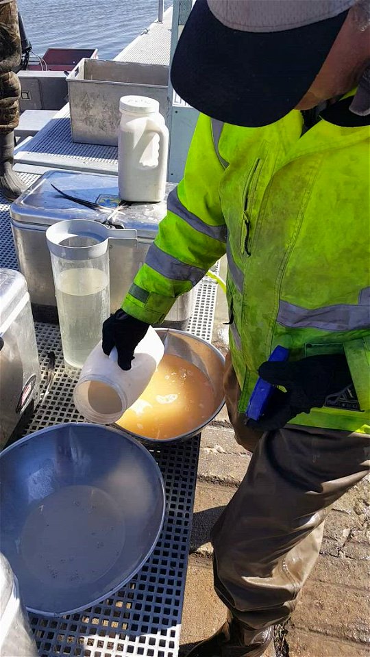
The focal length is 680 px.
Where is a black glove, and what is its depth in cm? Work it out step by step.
Position in the image: (300, 387)
Edge pixels: (247, 421), (345, 359)
Size in the image = √((345 − 247)² + (421 − 359)²) = 116 px
True size ≈ 18.9 cm
Depth = focal length × true size / size in the image = 680 × 18.9 / 116 = 110.8 cm
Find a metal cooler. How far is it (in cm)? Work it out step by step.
Position in the image: (85, 207)
Edge pixels: (13, 203), (194, 293)
Size in the image = √((194 − 13)² + (293 − 203)²) = 202 px
True size ≈ 48.0 cm
Depth = focal length × true size / size in the image = 680 × 48.0 / 202 = 161.6 cm
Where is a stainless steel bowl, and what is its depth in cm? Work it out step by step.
Position in the image: (199, 360)
Edge pixels: (177, 441), (199, 338)
Size in the image = √((199 − 177)² + (441 − 338)²) = 105 px
True size ≈ 24.2 cm
Depth = focal length × true size / size in the image = 680 × 24.2 / 105 = 156.7 cm
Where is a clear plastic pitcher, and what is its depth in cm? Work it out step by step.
Position in the image: (80, 285)
Edge pixels: (73, 376), (83, 219)
Size in the image = √((83 − 73)² + (376 − 219)²) = 157 px
True size ≈ 34.8 cm
Depth = focal length × true size / size in the image = 680 × 34.8 / 157 = 150.7 cm
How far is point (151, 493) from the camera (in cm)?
128.1
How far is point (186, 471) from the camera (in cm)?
139.3
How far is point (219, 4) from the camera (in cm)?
92.1
